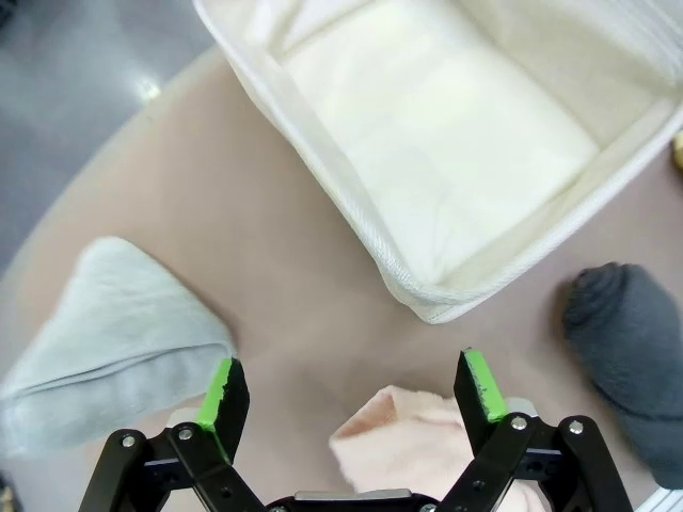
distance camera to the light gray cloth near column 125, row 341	7.8in.
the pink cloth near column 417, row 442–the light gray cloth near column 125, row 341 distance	7.0in.
